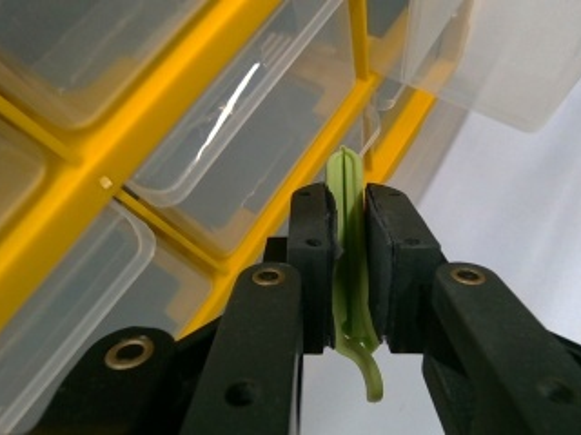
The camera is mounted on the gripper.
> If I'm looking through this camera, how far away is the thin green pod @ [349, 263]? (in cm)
10
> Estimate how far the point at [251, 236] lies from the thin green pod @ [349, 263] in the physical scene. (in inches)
3
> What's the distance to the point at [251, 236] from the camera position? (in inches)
7
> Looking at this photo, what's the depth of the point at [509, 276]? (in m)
0.26
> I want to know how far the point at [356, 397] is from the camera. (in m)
0.25
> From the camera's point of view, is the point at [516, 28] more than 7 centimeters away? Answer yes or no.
Yes.
